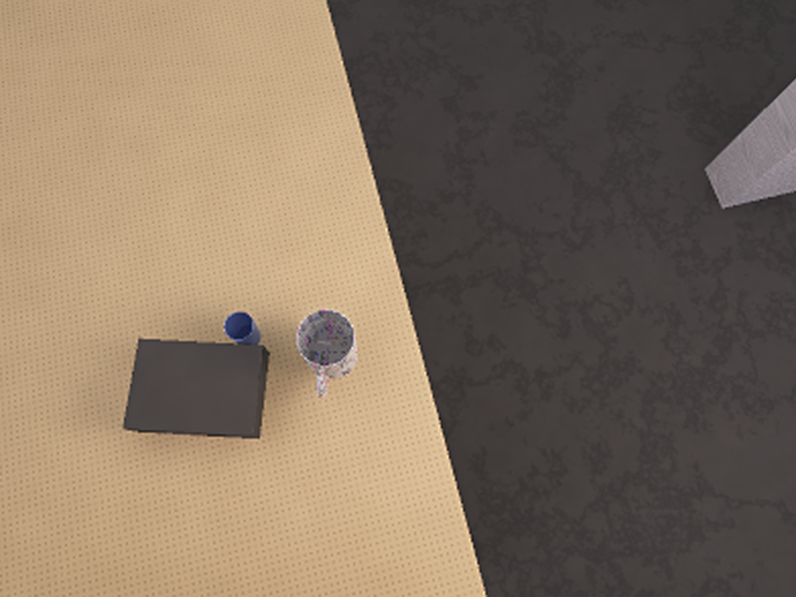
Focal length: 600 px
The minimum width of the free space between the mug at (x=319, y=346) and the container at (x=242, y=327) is 7.9 cm.
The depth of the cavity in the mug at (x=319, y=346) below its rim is 11.5 cm.
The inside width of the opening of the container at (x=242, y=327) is 4.6 cm.
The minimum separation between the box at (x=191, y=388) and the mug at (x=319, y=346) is 6.2 cm.
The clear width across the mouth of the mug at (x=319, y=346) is 8.6 cm.
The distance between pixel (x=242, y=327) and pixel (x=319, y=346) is 13.8 cm.
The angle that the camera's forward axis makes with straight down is 17 deg.
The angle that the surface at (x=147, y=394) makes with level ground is 0 deg.
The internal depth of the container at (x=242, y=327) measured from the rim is 7.1 cm.
